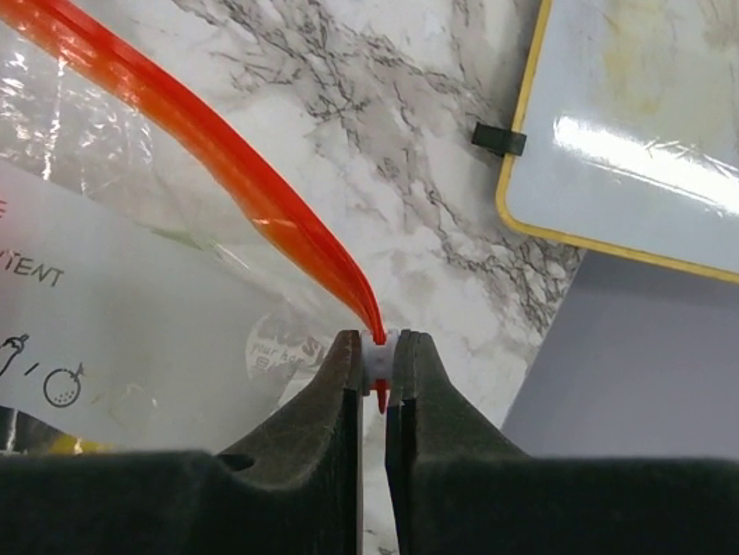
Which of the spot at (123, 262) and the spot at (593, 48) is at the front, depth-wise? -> spot at (123, 262)
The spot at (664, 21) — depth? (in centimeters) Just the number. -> 33.8
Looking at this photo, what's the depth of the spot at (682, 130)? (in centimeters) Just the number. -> 33.9
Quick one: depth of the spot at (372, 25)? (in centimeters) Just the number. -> 32.2
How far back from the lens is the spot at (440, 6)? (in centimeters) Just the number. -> 34.1
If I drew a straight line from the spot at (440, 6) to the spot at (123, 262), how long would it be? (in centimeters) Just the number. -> 25.4
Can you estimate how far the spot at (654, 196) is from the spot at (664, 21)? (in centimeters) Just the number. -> 10.2
